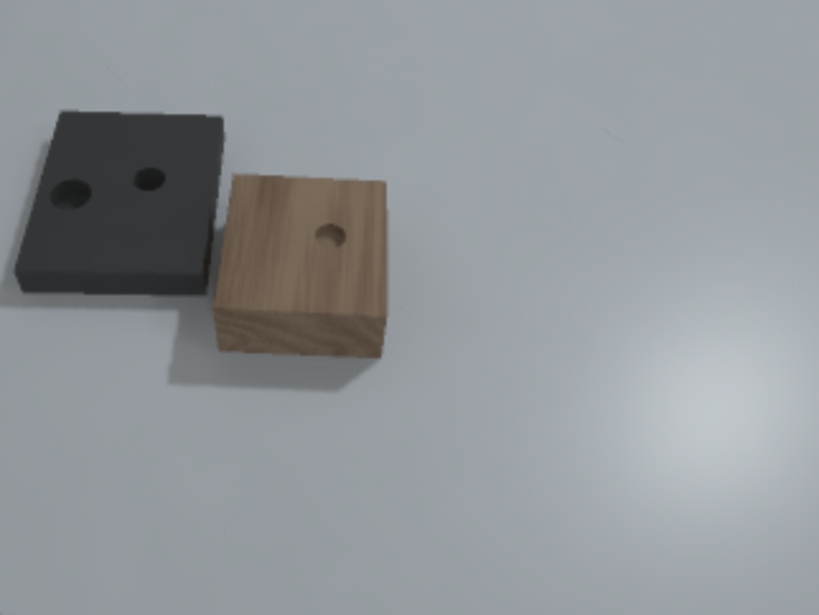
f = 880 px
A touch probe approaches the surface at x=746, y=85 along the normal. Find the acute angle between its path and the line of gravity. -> 0 degrees
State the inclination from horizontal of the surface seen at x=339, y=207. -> 0 degrees
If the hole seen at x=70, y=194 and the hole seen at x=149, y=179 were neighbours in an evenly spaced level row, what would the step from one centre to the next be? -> 0.03 m
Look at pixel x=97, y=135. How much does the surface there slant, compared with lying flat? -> 0 degrees
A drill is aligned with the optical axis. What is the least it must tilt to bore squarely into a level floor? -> 35 degrees
